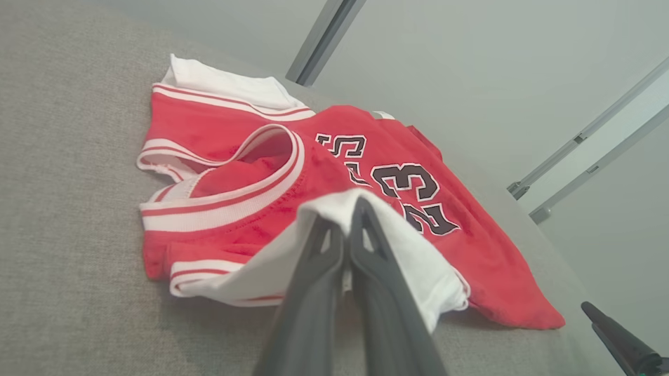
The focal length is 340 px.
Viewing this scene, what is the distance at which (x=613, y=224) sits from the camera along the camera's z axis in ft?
3.276

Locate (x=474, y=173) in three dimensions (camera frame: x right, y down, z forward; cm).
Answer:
(24.5, -2.5, 59.0)

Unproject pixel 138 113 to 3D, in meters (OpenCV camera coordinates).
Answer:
(-0.131, -0.050, 0.236)

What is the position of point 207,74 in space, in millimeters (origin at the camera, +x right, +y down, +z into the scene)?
(-99, -89, 273)

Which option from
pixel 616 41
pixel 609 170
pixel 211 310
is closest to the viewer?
pixel 211 310

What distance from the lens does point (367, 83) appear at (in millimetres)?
809

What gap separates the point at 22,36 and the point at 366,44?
612 mm

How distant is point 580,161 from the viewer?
1142 mm

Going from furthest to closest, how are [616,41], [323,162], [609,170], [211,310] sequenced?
[609,170]
[616,41]
[323,162]
[211,310]

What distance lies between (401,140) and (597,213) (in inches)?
39.85

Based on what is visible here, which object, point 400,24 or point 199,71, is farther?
point 400,24

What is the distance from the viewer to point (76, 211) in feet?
0.562

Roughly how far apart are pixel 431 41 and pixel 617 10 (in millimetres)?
517

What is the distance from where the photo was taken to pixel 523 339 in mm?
310

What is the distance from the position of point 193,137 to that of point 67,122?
69mm

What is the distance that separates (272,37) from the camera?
2.178 feet

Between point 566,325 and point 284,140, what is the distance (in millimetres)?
383

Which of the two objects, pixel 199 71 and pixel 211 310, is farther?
pixel 199 71

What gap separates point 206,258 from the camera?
0.572 feet

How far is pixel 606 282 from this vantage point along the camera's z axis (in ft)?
3.189

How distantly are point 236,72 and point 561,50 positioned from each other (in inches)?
35.25

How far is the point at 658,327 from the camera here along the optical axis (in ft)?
2.822

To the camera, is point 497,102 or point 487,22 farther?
point 497,102
